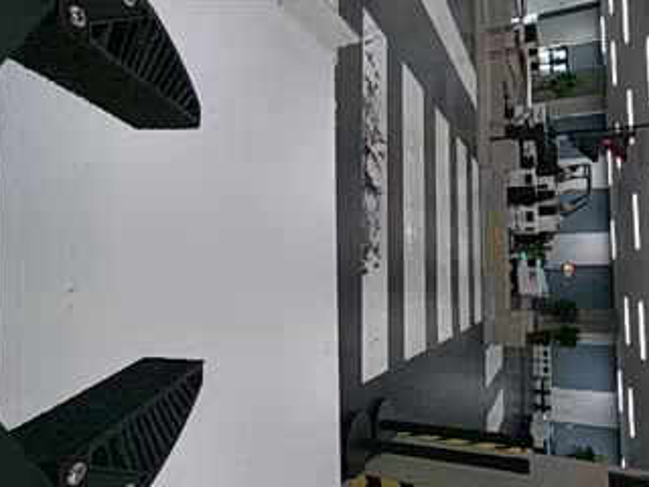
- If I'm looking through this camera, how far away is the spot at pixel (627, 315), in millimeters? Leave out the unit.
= 10662
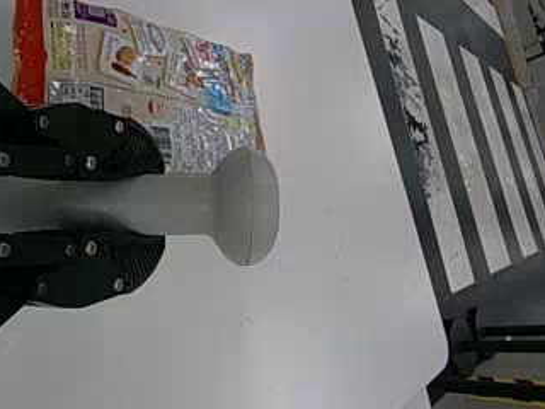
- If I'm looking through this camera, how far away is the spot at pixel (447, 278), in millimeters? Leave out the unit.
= 2291
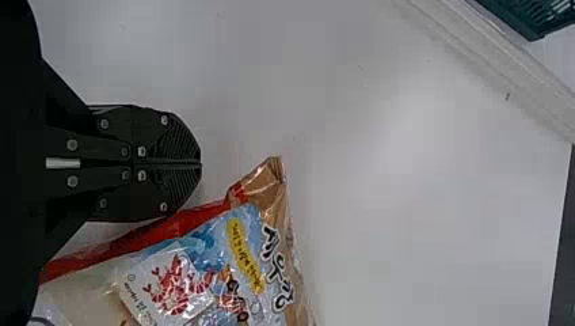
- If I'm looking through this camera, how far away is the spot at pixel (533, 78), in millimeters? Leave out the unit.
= 332
